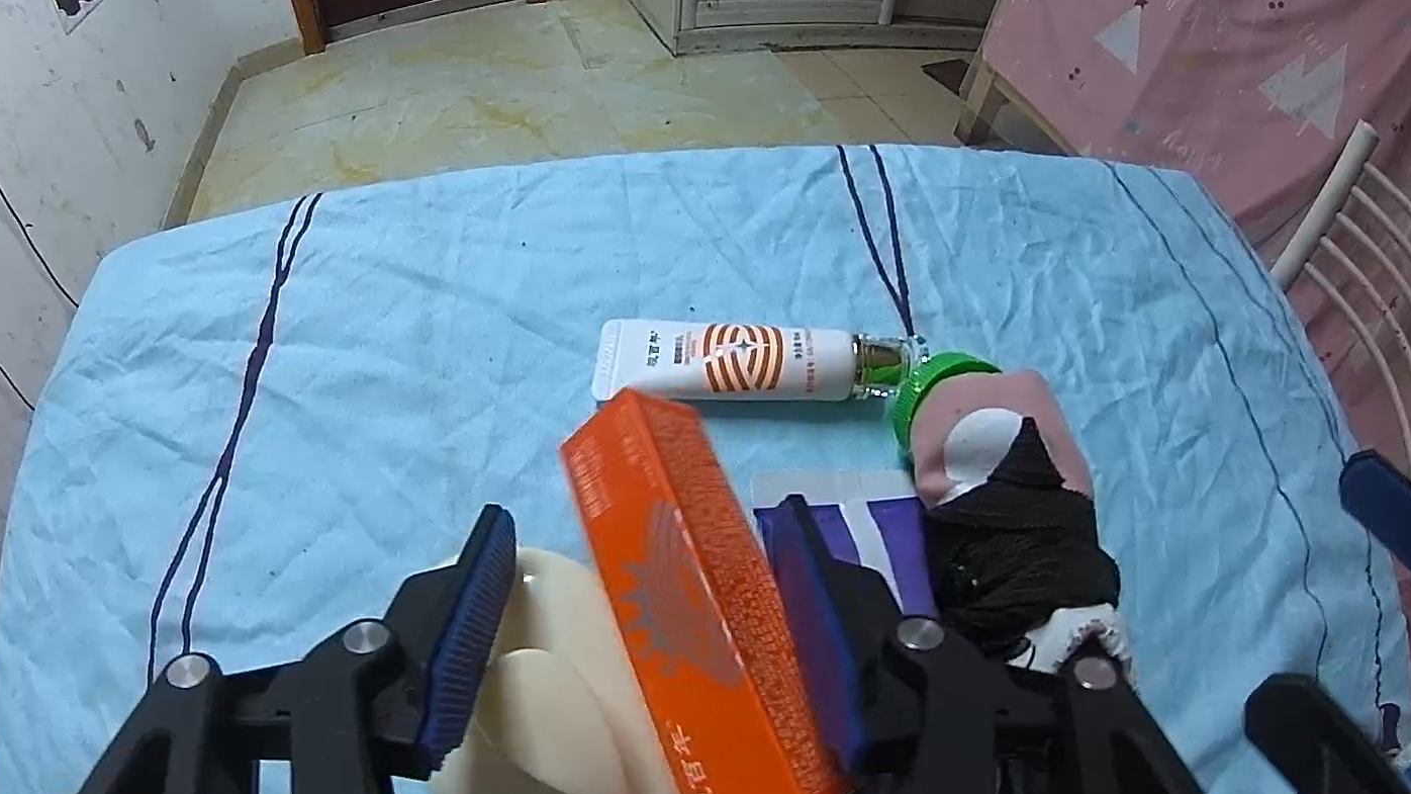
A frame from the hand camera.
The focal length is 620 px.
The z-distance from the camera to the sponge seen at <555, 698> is 9.4 cm.
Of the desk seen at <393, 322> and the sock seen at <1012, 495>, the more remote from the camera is the desk.
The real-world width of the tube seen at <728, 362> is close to 2.1 cm.
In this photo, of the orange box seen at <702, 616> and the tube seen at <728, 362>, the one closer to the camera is the orange box.
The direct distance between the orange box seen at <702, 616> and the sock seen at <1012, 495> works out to 7.0 cm.
